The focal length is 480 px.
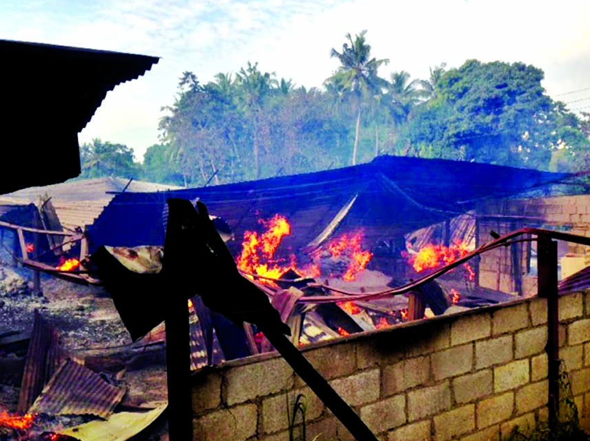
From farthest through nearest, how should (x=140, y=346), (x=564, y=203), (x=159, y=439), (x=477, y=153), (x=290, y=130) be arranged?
1. (x=290, y=130)
2. (x=477, y=153)
3. (x=564, y=203)
4. (x=140, y=346)
5. (x=159, y=439)

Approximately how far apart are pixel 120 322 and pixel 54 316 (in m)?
1.59

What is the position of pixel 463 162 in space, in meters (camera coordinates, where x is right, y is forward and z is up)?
(4.59, 12.97, 1.58)

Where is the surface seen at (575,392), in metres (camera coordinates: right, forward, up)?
(2.64, 4.45, -1.62)

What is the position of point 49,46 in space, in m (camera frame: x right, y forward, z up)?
(-1.01, 1.97, 0.72)

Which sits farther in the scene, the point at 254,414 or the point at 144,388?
the point at 144,388

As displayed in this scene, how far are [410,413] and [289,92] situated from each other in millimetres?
49743

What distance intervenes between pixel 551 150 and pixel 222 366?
42.2 metres

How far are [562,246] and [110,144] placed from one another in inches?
1388

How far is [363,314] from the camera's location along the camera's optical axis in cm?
995

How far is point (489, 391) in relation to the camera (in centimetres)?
399

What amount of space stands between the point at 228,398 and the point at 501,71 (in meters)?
41.5

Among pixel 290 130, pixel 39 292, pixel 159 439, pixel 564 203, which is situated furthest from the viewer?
pixel 290 130

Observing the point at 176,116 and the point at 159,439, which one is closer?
the point at 159,439

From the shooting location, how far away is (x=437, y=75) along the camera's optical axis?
53398 millimetres

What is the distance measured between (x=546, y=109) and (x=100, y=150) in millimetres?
37029

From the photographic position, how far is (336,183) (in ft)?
43.4

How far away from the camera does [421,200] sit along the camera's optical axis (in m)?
14.3

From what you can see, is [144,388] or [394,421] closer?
[394,421]

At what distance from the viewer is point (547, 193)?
67.2ft

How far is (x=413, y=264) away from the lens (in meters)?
16.8

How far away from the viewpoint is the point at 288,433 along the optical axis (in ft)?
10.1

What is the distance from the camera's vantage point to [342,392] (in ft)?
10.7
